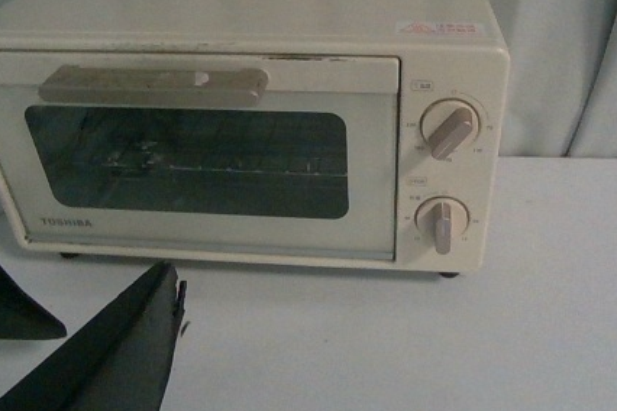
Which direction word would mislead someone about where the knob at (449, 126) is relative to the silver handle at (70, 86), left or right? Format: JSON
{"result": "left"}

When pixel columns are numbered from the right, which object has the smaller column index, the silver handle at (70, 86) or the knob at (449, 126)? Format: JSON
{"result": "the knob"}

